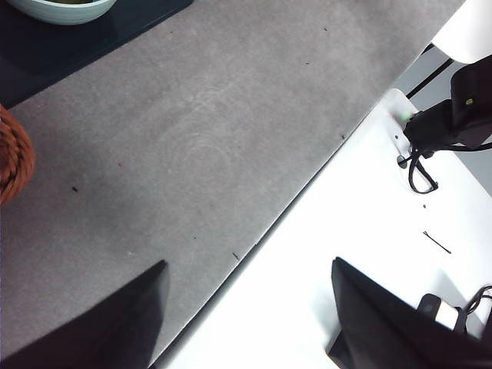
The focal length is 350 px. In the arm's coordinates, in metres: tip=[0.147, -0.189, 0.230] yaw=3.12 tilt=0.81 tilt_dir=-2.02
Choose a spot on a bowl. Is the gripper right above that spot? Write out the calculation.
Bowl: at (55, 13)
Spot straight below the gripper: (156, 297)
Gap right in the image ≈ -0.115 m
Gap up in the image ≈ 0.234 m
Image right, in the arm's axes = (cos(yaw), sin(yaw)) = (cos(3.12), sin(3.12)) = (-1.000, 0.022)
Image up, in the arm's axes = (-sin(yaw), cos(yaw)) = (-0.022, -1.000)
Move = gap right × image right + gap up × image up = -0.115 × (-1.000, 0.022) + 0.234 × (-0.022, -1.000) = (0.110, -0.237) m
Goal = tip + move = (0.147, -0.189) + (0.110, -0.237) = (0.257, -0.426) m
Distance to move = √(0.110² + (-0.237)²) = 0.261 m
Lined up (within 0.02 m)? 0.261 ≥ 0.02, so no
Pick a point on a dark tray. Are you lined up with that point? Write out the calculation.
Dark tray: at (40, 53)
Spot straight below the gripper: (156, 297)
Gap right in the image ≈ -0.123 m
Gap up in the image ≈ 0.205 m
Image right, in the arm's axes = (cos(yaw), sin(yaw)) = (cos(3.12), sin(3.12)) = (-1.000, 0.022)
Image up, in the arm's axes = (-sin(yaw), cos(yaw)) = (-0.022, -1.000)
Move = gap right × image right + gap up × image up = -0.123 × (-1.000, 0.022) + 0.205 × (-0.022, -1.000) = (0.118, -0.208) m
Goal = tip + move = (0.147, -0.189) + (0.118, -0.208) = (0.265, -0.397) m
Distance to move = √(0.118² + (-0.208)²) = 0.239 m
Lined up (within 0.02 m)? 0.239 ≥ 0.02, so no
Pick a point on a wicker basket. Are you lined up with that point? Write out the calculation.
Wicker basket: at (18, 159)
Spot straight below the gripper: (156, 297)
Gap right in the image ≈ -0.109 m
Gap up in the image ≈ 0.083 m
Image right, in the arm's axes = (cos(yaw), sin(yaw)) = (cos(3.12), sin(3.12)) = (-1.000, 0.022)
Image up, in the arm's axes = (-sin(yaw), cos(yaw)) = (-0.022, -1.000)
Move = gap right × image right + gap up × image up = -0.109 × (-1.000, 0.022) + 0.083 × (-0.022, -1.000) = (0.107, -0.085) m
Goal = tip + move = (0.147, -0.189) + (0.107, -0.085) = (0.254, -0.274) m
Distance to move = √(0.107² + (-0.085)²) = 0.137 m
Lined up (within 0.02 m)? 0.137 ≥ 0.02, so no
